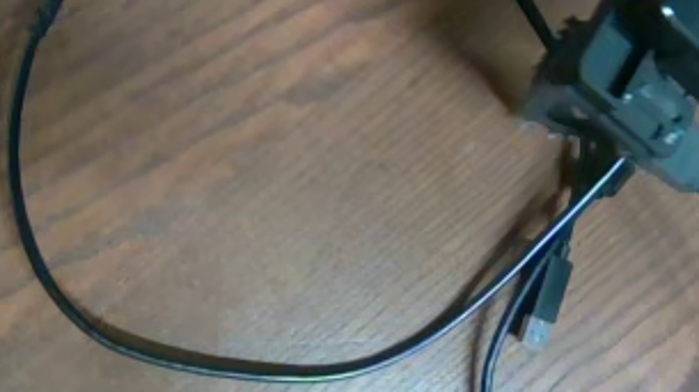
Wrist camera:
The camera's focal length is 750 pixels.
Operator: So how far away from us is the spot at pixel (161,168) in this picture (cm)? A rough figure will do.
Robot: 29 cm
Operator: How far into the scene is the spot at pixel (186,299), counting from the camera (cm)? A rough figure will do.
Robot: 29 cm
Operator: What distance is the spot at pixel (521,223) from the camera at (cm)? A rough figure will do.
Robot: 32 cm
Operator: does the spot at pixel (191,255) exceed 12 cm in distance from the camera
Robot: yes
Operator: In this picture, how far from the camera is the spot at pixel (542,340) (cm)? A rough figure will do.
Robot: 32 cm
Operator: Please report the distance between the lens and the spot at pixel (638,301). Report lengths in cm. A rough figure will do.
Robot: 33 cm
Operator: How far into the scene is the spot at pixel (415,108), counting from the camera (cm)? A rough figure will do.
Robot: 32 cm
